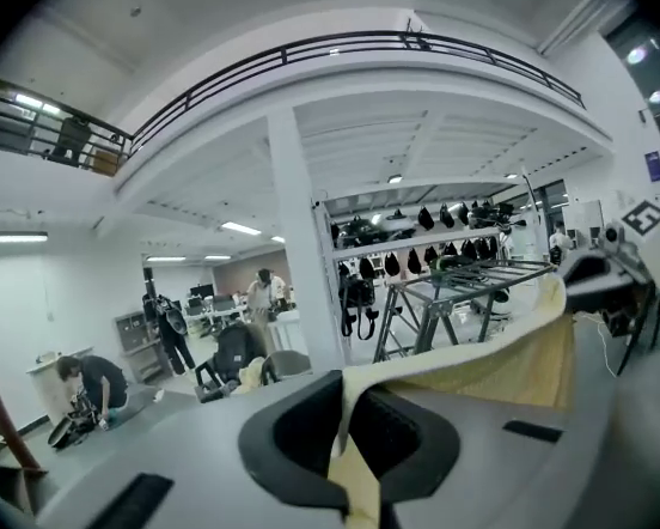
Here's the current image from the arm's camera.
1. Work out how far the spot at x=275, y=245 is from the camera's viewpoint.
I'd say 485.4 cm.
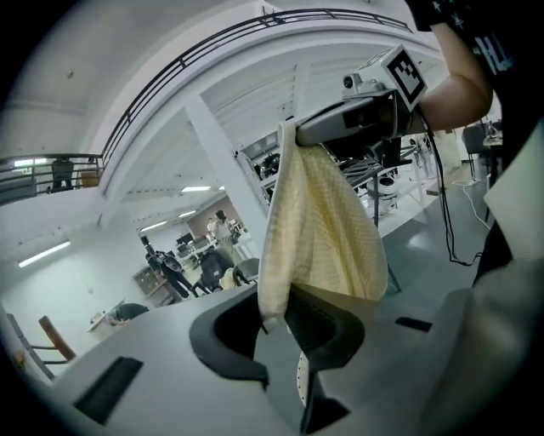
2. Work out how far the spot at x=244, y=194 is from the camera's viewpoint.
I'd say 117.0 cm.
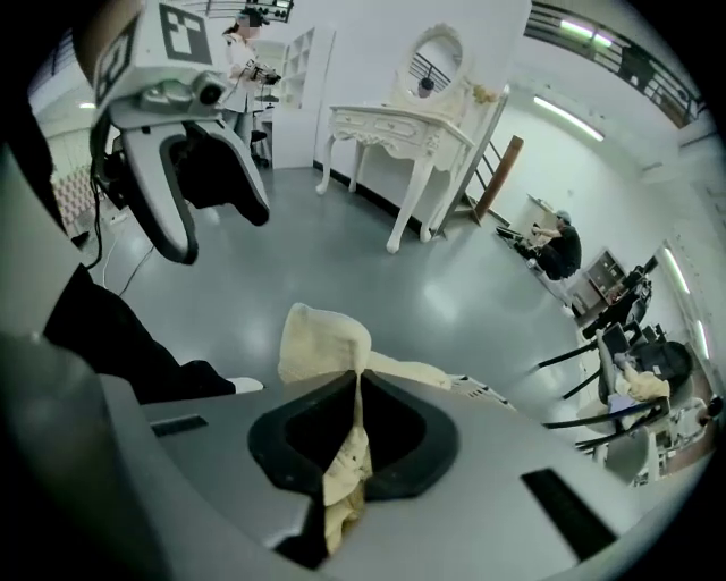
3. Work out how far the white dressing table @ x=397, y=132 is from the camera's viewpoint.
I'd say 68.0 cm.
